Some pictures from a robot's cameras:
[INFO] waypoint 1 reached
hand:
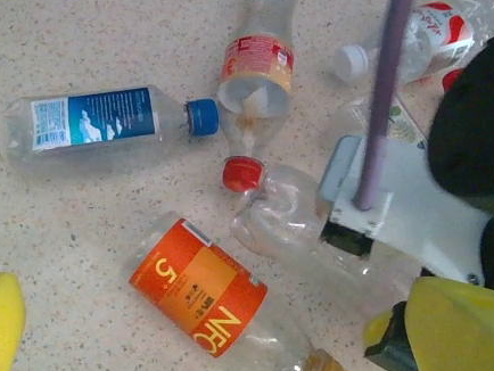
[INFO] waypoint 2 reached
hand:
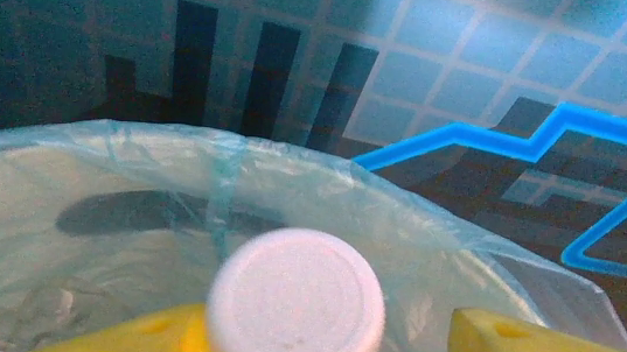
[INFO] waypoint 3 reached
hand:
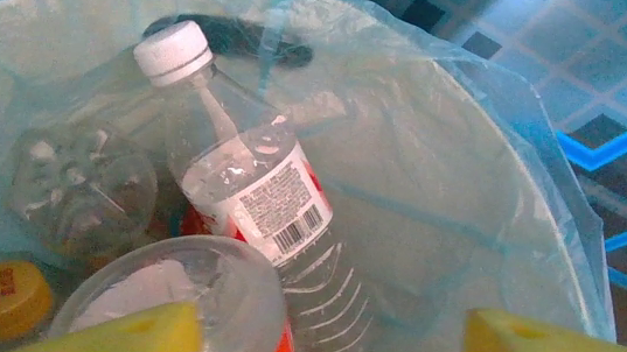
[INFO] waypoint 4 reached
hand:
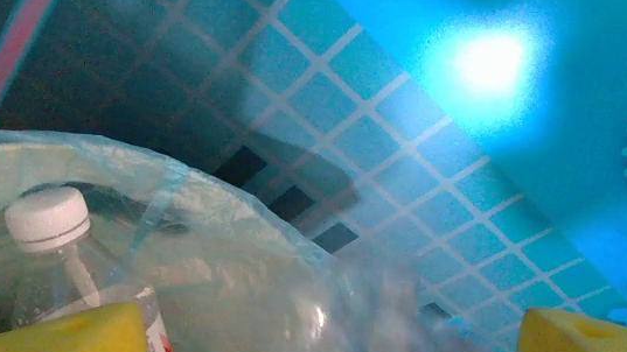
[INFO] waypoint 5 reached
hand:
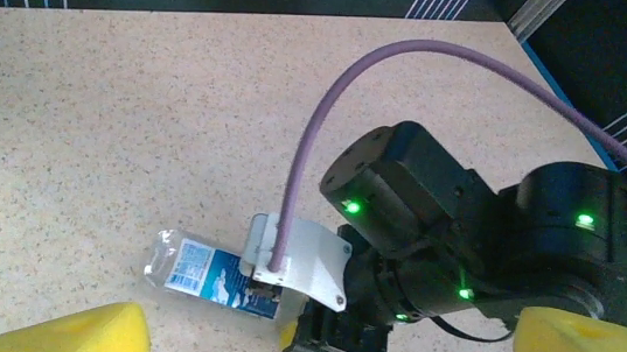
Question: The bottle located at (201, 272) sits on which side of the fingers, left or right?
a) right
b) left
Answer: b)

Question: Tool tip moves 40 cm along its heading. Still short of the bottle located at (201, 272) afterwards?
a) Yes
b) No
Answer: b)

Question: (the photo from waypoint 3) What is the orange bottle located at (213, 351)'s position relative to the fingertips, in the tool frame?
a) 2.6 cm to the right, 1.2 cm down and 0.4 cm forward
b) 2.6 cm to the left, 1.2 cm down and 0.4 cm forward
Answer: b)

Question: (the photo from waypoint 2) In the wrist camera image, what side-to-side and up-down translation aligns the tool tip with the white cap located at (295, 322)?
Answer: 0.6 cm to the left and 1.2 cm up

